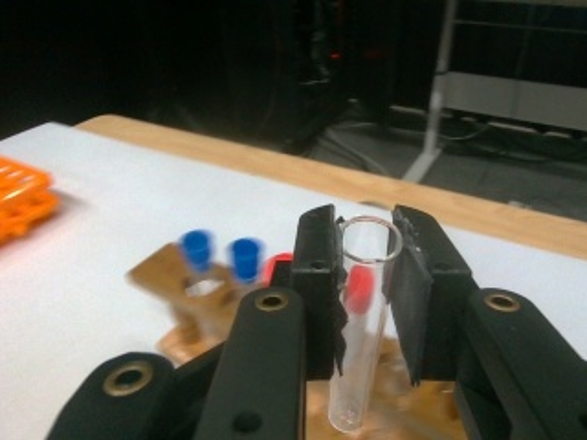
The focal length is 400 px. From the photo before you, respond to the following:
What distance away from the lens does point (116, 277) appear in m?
0.369

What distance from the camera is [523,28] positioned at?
1.521 metres

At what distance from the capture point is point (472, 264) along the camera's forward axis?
0.350m

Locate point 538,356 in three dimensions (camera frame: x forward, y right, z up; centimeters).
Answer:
(5.5, 3.5, -2.0)

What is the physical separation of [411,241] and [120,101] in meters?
1.690

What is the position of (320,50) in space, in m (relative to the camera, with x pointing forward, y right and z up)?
(1.978, 0.136, 0.846)

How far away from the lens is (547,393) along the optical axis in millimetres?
48

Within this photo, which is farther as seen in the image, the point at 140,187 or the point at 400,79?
the point at 400,79

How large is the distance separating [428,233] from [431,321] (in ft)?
0.071

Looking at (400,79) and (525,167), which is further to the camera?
(400,79)

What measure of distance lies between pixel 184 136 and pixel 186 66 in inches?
43.35

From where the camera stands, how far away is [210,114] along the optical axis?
5.583 ft

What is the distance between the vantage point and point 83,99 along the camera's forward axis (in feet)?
4.639

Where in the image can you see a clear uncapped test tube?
(362, 321)

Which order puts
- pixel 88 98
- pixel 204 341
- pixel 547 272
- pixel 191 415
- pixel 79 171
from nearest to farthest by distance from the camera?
pixel 191 415 → pixel 204 341 → pixel 547 272 → pixel 79 171 → pixel 88 98

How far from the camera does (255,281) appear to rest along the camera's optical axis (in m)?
0.203

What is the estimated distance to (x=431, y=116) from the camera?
5.336 ft

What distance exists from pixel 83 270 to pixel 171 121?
1416 mm
